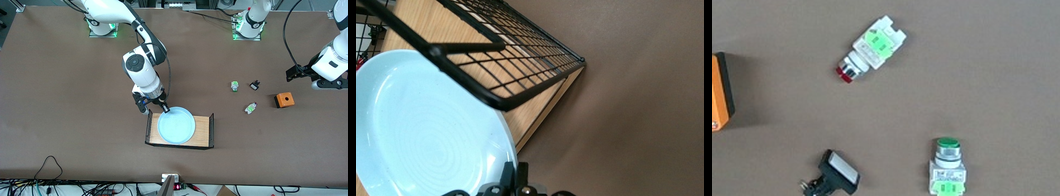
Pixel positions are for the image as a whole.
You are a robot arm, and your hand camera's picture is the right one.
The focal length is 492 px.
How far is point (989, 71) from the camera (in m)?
0.56
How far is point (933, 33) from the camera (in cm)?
55.2
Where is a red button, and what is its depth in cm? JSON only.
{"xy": [870, 47], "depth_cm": 53.3}
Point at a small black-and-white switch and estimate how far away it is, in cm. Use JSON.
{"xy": [835, 176], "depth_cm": 55.2}
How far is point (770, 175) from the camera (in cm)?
59.1
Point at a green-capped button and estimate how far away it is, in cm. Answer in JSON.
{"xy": [947, 171], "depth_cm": 54.9}
